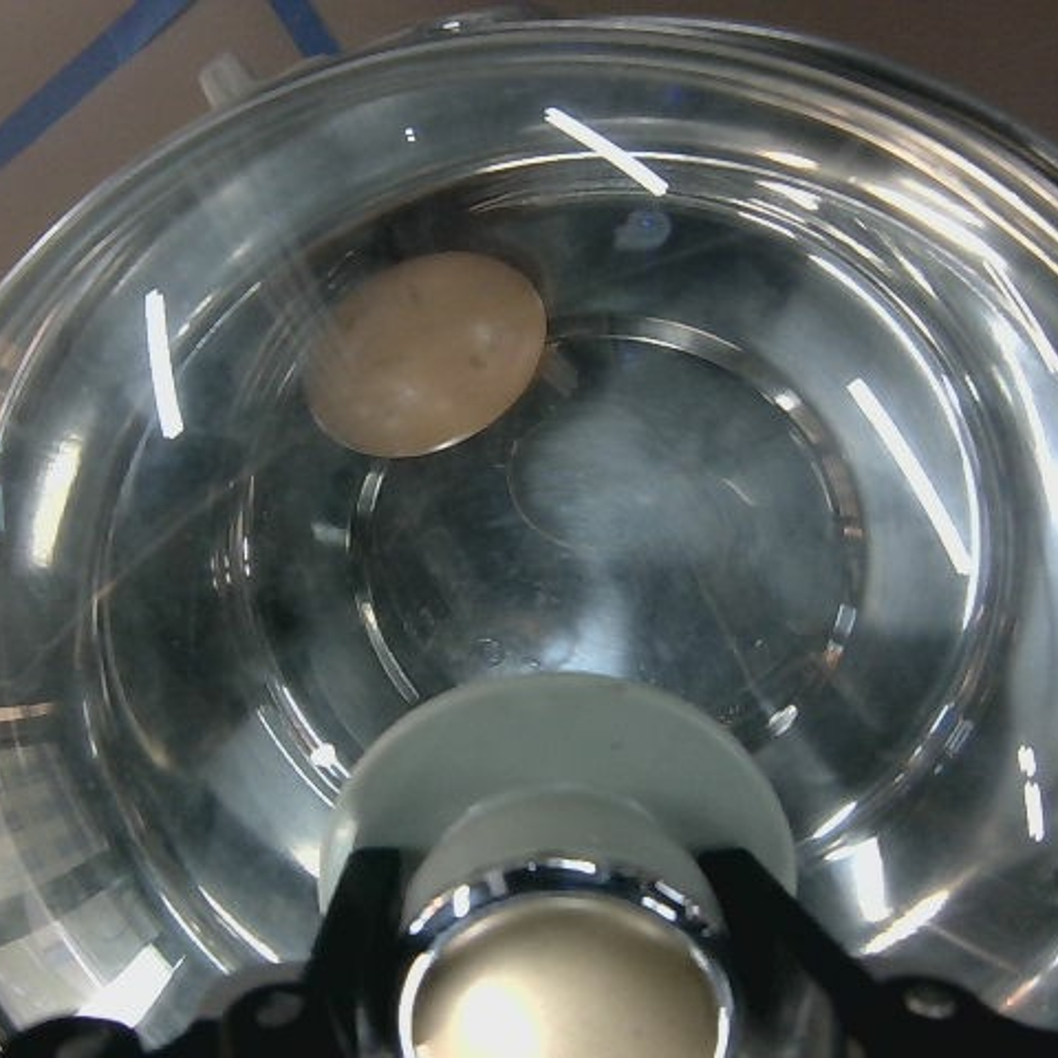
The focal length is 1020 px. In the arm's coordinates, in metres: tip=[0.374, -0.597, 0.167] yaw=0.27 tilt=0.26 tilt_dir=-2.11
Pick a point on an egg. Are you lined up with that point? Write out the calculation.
Egg: at (433, 347)
Spot straight below the gripper: (605, 615)
Gap right in the image ≈ -0.037 m
Gap up in the image ≈ 0.079 m
Image right, in the arm's axes = (cos(yaw), sin(yaw)) = (cos(0.27), sin(0.27)) = (0.964, 0.267)
Image up, in the arm's axes = (-sin(yaw), cos(yaw)) = (-0.267, 0.964)
Move = gap right · image right + gap up · image up = -0.037 · (0.964, 0.267) + 0.079 · (-0.267, 0.964) = (-0.057, 0.066) m
New position = tip + move = (0.374, -0.597) + (-0.057, 0.066) = (0.317, -0.531) m
Distance to move = √((-0.057)² + 0.066²) = 0.087 m
Lined up (within 0.02 m)? 0.087 ≥ 0.02, so no
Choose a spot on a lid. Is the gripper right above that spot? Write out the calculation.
Lid: at (818, 472)
Spot straight below the gripper: (605, 615)
Gap right in the image ≈ 0.053 m
Gap up in the image ≈ 0.043 m
Image right, in the arm's axes = (cos(yaw), sin(yaw)) = (cos(0.27), sin(0.27)) = (0.964, 0.267)
Image up, in the arm's axes = (-sin(yaw), cos(yaw)) = (-0.267, 0.964)
Move = gap right · image right + gap up · image up = 0.053 · (0.964, 0.267) + 0.043 · (-0.267, 0.964) = (0.040, 0.056) m
New position = tip + move = (0.374, -0.597) + (0.040, 0.056) = (0.414, -0.541) m
Distance to move = √(0.040² + 0.056²) = 0.069 m
Lined up (within 0.02 m)? 0.069 ≥ 0.02, so no
